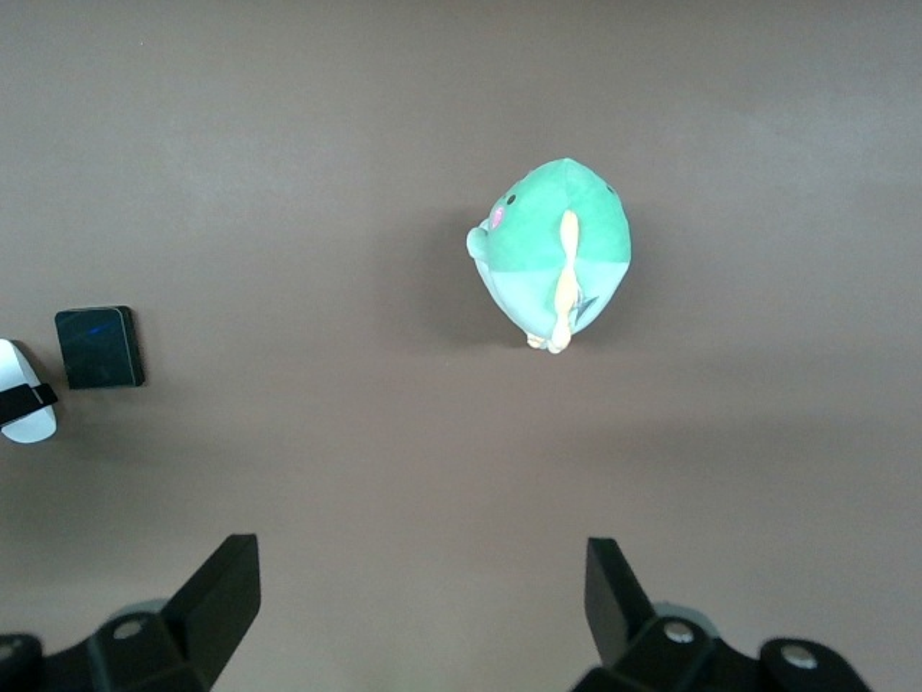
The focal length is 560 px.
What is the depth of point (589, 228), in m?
0.368
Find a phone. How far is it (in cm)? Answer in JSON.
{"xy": [100, 348], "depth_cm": 56.9}
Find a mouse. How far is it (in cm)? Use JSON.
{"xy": [22, 410], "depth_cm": 56.1}
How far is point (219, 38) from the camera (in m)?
0.519
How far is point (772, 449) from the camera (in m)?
0.573
